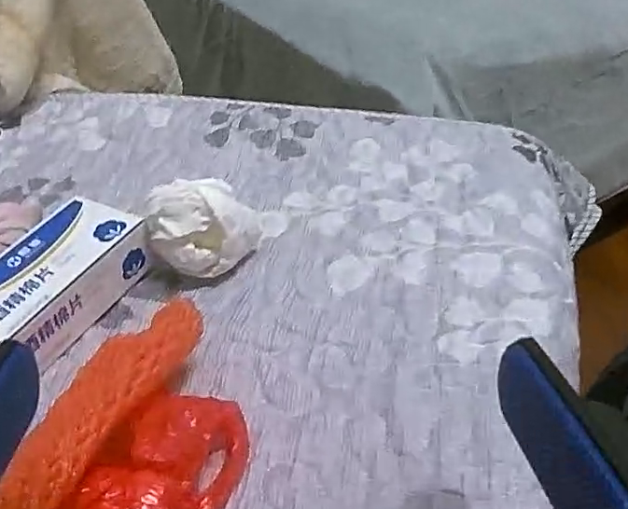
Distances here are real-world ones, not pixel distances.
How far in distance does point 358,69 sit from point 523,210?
411 mm

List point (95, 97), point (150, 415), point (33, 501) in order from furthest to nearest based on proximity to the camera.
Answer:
point (95, 97), point (150, 415), point (33, 501)

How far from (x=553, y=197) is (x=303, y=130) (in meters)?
0.185

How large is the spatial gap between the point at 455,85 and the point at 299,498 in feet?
1.889

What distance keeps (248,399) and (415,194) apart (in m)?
0.174

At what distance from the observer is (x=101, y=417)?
6.72 inches

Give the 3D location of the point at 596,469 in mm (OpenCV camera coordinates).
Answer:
(44, 34, 77)

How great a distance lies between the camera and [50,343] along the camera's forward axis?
24.4cm

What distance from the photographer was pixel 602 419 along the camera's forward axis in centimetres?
8.6

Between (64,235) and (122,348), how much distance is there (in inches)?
3.98

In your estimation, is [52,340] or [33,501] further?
[52,340]

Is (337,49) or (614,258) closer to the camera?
(337,49)

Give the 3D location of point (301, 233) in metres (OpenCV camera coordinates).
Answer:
(-0.007, -0.012, 0.325)

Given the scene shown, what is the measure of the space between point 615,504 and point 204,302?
0.236 m

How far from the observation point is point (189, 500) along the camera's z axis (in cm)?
17.7

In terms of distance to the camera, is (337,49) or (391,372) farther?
(337,49)

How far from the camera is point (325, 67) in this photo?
0.719 m

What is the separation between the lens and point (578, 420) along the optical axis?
8.7 centimetres

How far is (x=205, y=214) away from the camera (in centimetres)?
27.5

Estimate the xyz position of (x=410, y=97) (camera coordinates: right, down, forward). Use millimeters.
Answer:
(110, -175, 624)

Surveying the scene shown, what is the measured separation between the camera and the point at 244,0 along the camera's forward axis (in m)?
0.936

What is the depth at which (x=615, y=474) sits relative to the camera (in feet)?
0.242

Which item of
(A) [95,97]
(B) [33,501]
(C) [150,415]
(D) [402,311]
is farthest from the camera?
(A) [95,97]
